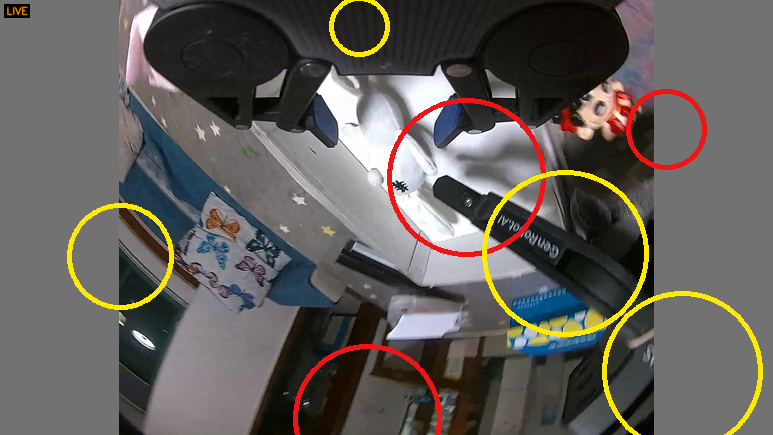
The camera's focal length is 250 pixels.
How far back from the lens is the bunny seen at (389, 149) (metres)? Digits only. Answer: 0.198
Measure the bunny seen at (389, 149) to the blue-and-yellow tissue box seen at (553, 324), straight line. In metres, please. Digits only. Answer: 0.389
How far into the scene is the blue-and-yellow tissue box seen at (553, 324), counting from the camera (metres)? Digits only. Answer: 0.311
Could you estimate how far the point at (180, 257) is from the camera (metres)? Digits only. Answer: 1.081
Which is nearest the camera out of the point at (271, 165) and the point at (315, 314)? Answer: point at (271, 165)
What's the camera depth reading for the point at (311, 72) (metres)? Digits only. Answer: 0.055
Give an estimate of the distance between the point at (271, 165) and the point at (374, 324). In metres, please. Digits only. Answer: 2.394
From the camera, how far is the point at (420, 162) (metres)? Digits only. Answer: 0.200
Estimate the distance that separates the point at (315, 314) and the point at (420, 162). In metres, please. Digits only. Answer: 3.607
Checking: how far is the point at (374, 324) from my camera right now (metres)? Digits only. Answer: 2.334
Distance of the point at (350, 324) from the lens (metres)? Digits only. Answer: 2.858
